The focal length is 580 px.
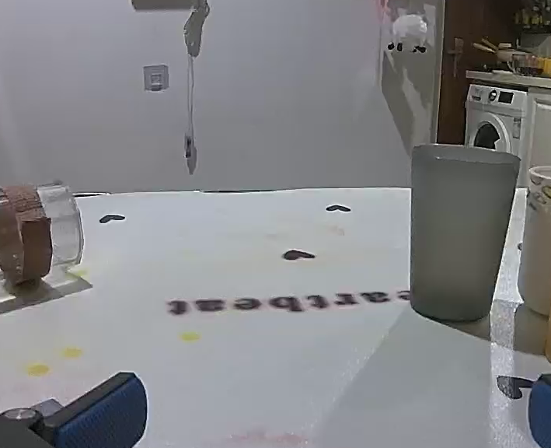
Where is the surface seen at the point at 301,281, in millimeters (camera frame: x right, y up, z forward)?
(20, -45, 451)

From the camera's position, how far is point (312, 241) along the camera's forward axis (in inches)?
21.57

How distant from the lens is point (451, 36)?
131.90 inches

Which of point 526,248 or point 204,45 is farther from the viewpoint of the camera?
point 204,45

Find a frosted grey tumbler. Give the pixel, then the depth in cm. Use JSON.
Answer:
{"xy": [461, 232], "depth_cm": 36.3}

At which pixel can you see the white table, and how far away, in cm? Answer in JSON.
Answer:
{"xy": [221, 281], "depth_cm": 45.0}

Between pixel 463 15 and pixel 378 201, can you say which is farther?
pixel 463 15

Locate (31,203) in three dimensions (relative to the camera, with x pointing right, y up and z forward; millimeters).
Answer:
(-184, 16, 410)

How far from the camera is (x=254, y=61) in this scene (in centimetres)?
127.7

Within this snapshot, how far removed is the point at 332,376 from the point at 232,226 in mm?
307

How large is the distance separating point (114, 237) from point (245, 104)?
2.639 feet

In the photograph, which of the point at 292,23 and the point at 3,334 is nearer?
the point at 3,334

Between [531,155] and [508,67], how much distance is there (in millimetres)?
687

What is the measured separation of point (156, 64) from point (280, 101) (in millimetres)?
295

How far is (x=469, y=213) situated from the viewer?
35.7 centimetres

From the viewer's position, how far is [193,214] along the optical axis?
643 millimetres

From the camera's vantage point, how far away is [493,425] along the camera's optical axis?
0.261 metres

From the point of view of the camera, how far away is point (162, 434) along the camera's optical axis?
0.851 ft

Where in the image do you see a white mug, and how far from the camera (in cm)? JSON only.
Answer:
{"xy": [542, 250], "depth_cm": 36.9}

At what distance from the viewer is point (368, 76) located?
4.327 ft
